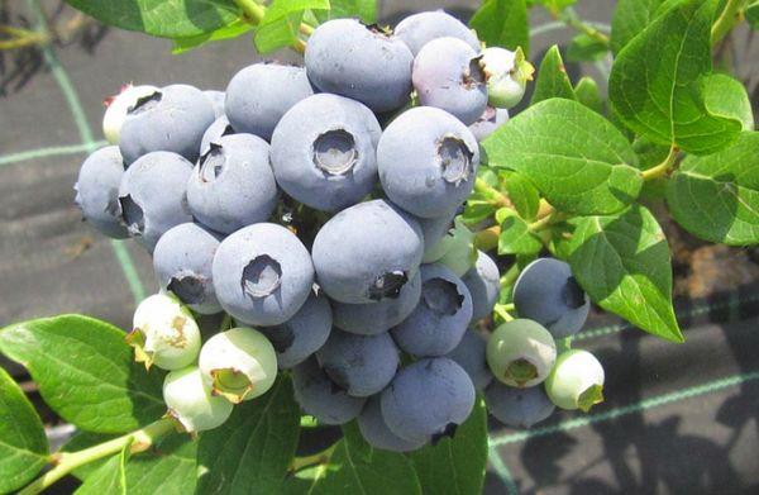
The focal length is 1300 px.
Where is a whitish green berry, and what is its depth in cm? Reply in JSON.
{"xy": [239, 363], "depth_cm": 20.5}
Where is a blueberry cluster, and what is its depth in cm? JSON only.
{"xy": [327, 232], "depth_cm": 19.5}
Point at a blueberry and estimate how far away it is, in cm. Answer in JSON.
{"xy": [327, 152], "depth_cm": 19.3}
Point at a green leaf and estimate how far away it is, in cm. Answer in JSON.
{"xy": [568, 157], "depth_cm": 23.8}
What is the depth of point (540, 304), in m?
0.252
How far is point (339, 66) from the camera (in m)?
0.199
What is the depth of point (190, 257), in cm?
20.1
